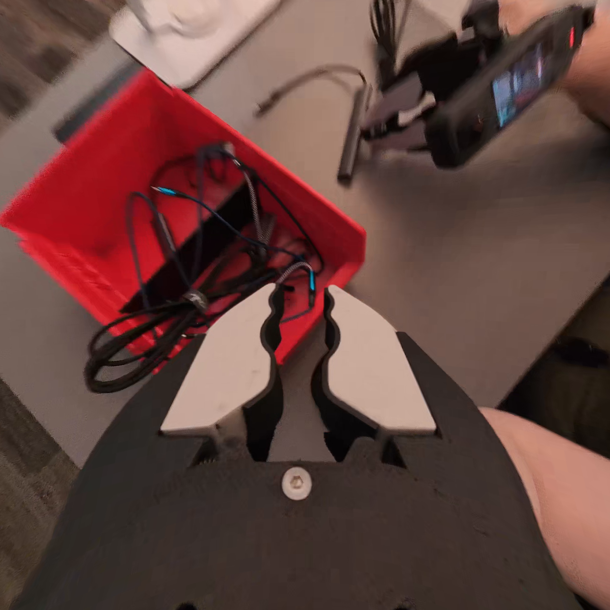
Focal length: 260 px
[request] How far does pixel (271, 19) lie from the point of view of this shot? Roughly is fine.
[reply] Its depth is about 0.38 m.
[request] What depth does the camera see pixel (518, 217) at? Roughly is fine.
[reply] That's 0.32 m.
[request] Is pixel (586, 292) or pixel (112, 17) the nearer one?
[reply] Pixel (586, 292), I think.
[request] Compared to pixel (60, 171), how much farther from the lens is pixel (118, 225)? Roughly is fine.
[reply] Pixel (118, 225) is farther by 0.08 m.
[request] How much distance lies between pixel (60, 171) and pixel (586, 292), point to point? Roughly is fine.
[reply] approx 0.60 m
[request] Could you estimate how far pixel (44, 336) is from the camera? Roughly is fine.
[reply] Estimated at 0.33 m.
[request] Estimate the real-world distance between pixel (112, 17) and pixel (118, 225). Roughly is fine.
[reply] Best guess: 1.80 m.
